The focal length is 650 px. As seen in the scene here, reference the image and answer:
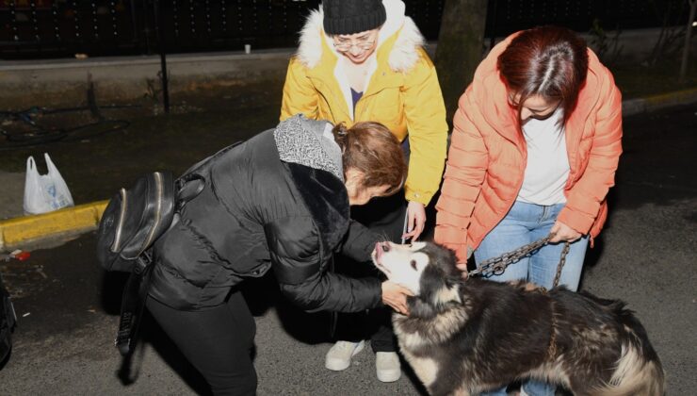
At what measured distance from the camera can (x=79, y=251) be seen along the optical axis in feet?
18.3

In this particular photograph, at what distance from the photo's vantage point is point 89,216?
19.8 feet

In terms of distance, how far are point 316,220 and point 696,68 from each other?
44.6 feet

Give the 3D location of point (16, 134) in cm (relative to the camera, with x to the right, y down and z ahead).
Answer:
(-417, -80, 819)

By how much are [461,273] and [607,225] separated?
151 inches

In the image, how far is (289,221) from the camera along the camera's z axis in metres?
2.43

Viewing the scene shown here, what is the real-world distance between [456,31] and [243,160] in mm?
7080

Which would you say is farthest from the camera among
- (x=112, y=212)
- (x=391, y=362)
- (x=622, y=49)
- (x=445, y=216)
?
(x=622, y=49)

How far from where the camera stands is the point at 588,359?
114 inches

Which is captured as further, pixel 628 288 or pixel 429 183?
pixel 628 288

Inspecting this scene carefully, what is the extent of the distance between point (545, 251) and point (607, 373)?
2.13 ft

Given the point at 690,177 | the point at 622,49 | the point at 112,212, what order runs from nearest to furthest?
the point at 112,212, the point at 690,177, the point at 622,49

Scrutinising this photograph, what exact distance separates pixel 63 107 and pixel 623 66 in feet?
35.6

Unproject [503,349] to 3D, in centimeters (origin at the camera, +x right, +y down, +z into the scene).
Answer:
(71, 70, 300)

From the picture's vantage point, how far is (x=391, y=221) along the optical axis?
382 cm

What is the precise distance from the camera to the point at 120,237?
2.55 m

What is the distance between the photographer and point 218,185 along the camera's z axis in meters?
2.60

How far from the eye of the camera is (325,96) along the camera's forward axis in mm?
3459

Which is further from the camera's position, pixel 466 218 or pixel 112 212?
pixel 466 218

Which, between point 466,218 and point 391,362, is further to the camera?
point 391,362

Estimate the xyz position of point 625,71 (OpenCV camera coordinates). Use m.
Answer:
(5.59, -2.55, 13.16)

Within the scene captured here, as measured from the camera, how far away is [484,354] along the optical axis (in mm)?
3020

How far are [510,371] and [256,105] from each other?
7.58m
